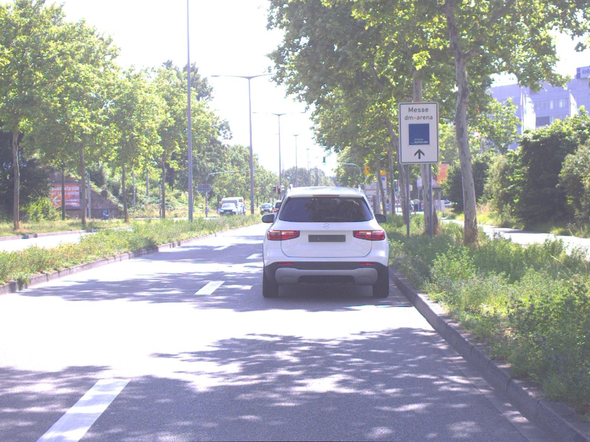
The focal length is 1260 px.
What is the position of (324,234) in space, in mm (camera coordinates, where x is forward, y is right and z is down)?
(17358, 408, 180)

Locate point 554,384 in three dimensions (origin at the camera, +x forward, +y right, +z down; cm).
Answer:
(880, 181, 113)

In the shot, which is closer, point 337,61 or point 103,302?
point 103,302

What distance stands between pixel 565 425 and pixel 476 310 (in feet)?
20.6

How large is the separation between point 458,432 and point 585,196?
4432 cm

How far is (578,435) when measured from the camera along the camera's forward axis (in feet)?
24.3

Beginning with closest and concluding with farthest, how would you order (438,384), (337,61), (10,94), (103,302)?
(438,384) → (103,302) → (337,61) → (10,94)

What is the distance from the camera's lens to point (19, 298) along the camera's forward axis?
702 inches

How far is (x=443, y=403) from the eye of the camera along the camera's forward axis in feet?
30.0

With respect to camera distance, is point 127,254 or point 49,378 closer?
point 49,378

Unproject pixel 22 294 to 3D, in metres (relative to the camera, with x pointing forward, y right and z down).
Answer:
(18.78, -4.06, 1.08)

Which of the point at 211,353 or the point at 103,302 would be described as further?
the point at 103,302

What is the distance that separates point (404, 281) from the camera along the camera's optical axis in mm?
21527

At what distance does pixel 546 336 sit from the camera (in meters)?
8.89

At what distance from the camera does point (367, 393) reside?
9.64m

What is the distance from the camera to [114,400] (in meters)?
9.22

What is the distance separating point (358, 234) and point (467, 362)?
5963 mm

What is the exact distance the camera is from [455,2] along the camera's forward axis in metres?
28.8

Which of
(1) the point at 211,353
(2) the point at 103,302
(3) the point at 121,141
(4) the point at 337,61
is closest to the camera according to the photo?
(1) the point at 211,353

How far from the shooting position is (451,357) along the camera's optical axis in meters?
11.6

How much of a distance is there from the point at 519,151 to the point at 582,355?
5343 cm

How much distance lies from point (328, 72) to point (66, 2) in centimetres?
2164

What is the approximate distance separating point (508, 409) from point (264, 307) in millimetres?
7936
